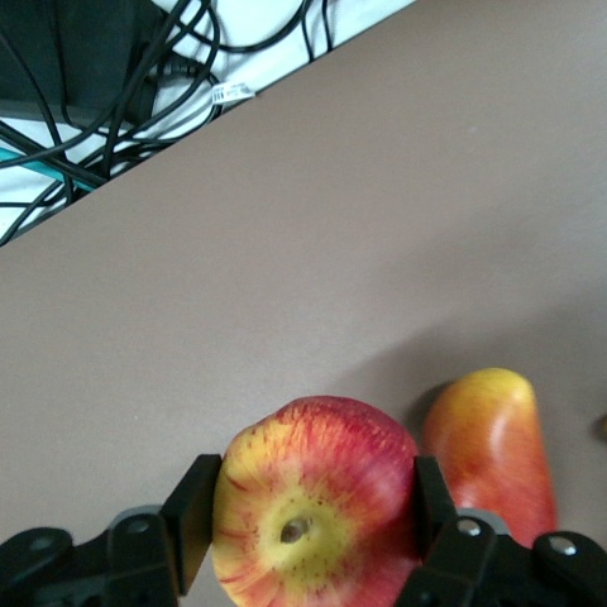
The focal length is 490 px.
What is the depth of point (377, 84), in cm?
30.5
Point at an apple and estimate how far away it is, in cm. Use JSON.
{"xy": [315, 524], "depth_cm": 13.3}
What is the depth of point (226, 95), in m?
0.318
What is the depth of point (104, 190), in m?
0.325
